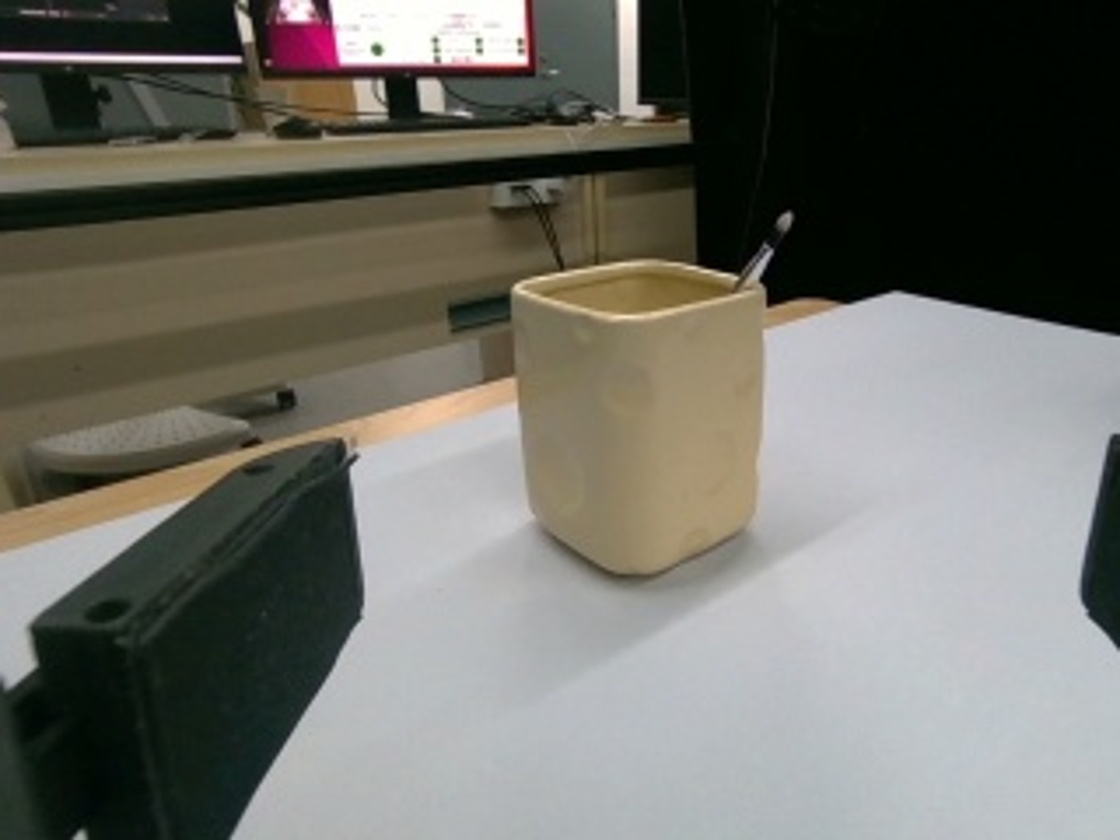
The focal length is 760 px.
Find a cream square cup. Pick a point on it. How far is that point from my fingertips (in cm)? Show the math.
Where the fingertips would meet: pixel (702, 470), depth ≈ 11.4 cm
Cream square cup: pixel (638, 341), depth ≈ 25.8 cm
Forward = object depth - fingertip depth = 25.8 - 11.4 = 14.4 cm
Right of the fingertips ≈ -0.9 cm
Down from the fingertips ≈ -3.4 cm
Distance = √(forward² + right² + down²) = √(14.4² + (-0.9)² + (-3.4)²) = 14.8 cm
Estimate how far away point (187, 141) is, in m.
1.284
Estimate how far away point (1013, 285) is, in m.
1.115
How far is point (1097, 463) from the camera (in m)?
0.389
